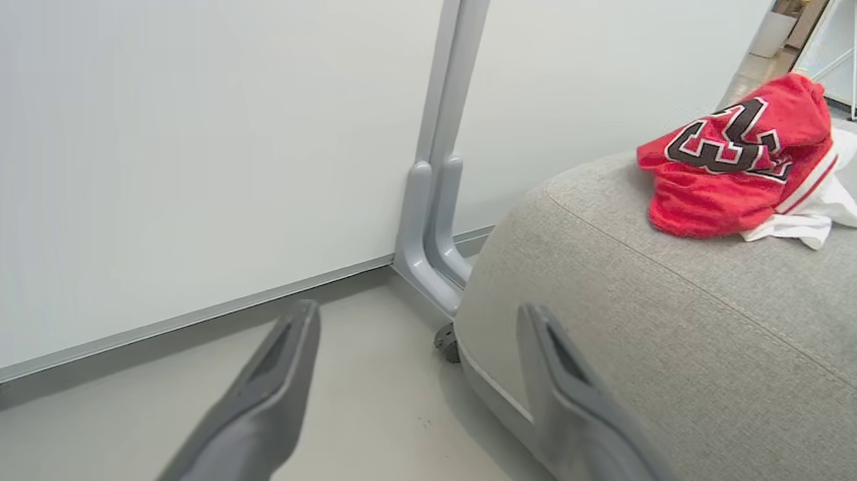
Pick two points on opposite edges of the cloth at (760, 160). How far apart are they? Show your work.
Physical size ~ 15.2 cm
Edge pixels: (655, 188), (833, 141)
Apparent size = sqrt((833 - 655)**2 + (188 - 141)**2) = 184 px
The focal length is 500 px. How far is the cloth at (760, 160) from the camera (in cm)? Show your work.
Distance from the camera = focal length * physical size / apparent size = 500 * 15.2 / 184 = 41.3 cm
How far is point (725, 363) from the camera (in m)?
0.378
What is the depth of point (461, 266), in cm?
83.4
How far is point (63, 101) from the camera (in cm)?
41.6
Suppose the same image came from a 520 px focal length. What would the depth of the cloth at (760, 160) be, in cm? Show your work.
Distance from the camera = focal length * physical size / apparent size = 520 * 15.2 / 184 = 43.0 cm
